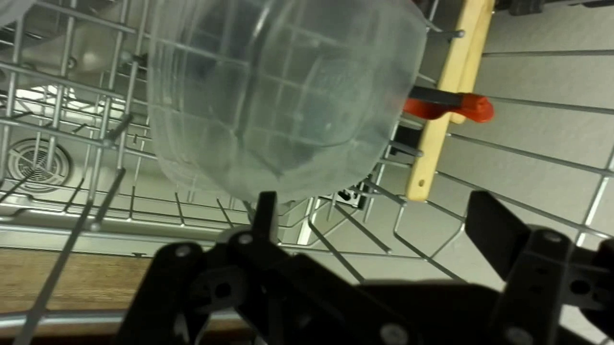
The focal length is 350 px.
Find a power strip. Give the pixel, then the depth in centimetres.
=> I'd need a view that shows the power strip, and this one doesn't.
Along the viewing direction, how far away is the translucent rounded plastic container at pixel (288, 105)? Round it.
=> Around 19 cm
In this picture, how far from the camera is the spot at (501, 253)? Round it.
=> Around 13 cm
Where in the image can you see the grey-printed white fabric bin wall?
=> I can't find the grey-printed white fabric bin wall in this picture.
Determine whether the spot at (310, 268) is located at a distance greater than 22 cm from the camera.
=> No
